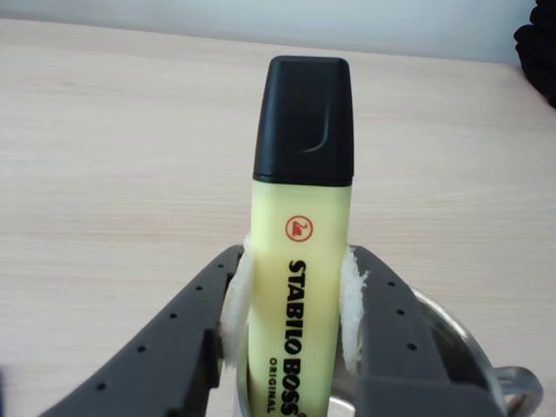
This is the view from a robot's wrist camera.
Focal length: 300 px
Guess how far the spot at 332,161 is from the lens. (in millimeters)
97 millimeters

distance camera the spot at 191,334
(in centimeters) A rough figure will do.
8 centimeters

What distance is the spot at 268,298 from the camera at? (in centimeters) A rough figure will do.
11 centimeters

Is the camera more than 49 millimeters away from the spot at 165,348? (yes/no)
yes

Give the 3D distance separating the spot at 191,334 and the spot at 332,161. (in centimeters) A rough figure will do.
7 centimeters

